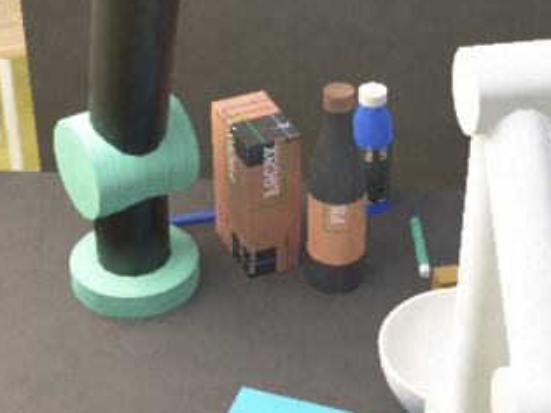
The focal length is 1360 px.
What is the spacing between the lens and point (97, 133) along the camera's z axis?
1307mm

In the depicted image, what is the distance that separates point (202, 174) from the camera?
195.1cm

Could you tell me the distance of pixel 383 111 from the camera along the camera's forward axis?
149.3cm

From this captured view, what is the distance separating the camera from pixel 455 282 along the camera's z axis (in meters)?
1.410

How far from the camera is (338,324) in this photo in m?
1.396

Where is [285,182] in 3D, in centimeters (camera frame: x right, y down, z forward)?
(1.1, -2.4, 140.7)

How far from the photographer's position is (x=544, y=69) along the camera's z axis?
0.867 metres

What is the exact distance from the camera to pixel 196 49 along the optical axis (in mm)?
1835

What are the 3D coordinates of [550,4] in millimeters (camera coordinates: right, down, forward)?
(354, -261, 1752)

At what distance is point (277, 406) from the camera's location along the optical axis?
1.284 metres

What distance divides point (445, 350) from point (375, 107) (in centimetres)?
29.6

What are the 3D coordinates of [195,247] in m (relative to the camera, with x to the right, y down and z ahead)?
(-0.086, 0.044, 1.448)

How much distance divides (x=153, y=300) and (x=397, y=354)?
10.26 inches

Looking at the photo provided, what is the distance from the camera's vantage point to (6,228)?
153.6cm
